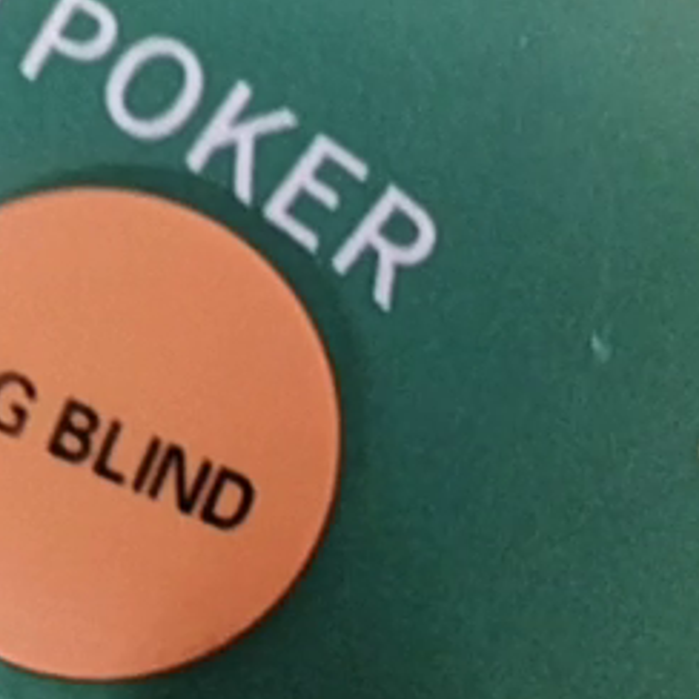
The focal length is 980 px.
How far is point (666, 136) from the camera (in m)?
0.10
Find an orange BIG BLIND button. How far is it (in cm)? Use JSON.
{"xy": [95, 413], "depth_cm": 9.4}
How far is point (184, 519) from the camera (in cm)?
9.5
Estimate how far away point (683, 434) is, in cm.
10.3
